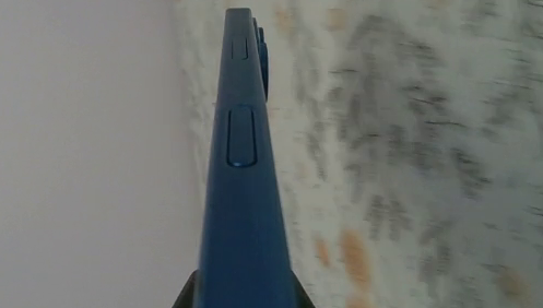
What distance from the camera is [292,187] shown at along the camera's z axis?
1.015 ft

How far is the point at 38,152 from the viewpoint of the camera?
1.768 feet

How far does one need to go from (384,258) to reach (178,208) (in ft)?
1.40

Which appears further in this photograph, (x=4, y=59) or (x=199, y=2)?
(x=4, y=59)

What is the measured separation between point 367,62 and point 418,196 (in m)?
0.06

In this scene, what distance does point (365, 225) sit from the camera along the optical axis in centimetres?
23.0

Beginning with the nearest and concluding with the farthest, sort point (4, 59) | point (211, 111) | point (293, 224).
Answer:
1. point (293, 224)
2. point (211, 111)
3. point (4, 59)

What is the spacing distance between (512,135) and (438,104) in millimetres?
31

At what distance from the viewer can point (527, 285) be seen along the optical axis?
148 mm

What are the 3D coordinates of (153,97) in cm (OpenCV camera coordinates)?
(-14.8, -7.1, 58.0)

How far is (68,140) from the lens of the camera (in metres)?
0.55

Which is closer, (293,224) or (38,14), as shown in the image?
(293,224)

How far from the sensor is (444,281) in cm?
18.3

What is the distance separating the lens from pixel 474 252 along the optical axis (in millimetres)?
166

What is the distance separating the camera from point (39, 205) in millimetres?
548

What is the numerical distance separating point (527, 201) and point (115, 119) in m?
0.50

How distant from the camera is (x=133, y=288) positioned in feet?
1.98

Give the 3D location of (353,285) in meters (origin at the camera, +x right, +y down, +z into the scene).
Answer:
(0.042, 0.068, 0.253)

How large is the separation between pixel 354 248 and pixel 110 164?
1.336 ft

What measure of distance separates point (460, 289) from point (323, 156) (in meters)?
0.10

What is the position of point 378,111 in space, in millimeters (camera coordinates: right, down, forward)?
(44, -18, 202)

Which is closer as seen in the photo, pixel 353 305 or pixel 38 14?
pixel 353 305

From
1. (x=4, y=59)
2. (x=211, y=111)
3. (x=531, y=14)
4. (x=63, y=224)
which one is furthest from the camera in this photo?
(x=63, y=224)
